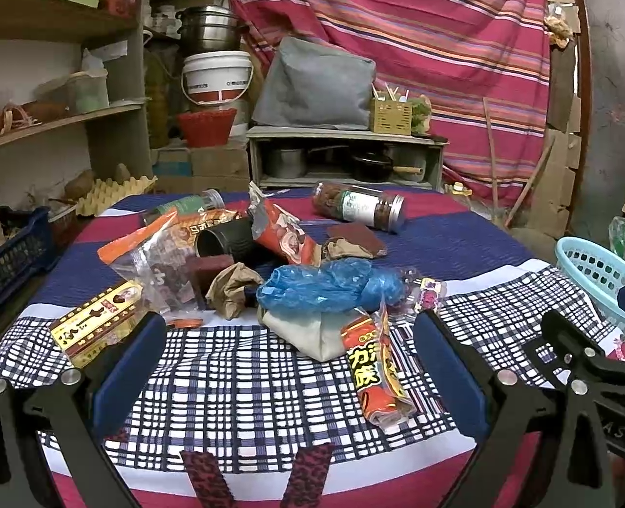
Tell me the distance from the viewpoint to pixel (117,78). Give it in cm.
71.5 cm
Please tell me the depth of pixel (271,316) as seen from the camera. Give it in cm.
23.9 cm
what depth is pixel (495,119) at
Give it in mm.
1370 mm
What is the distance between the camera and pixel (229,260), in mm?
279 mm
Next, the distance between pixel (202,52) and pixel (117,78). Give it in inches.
15.8 in
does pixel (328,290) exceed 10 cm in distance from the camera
yes
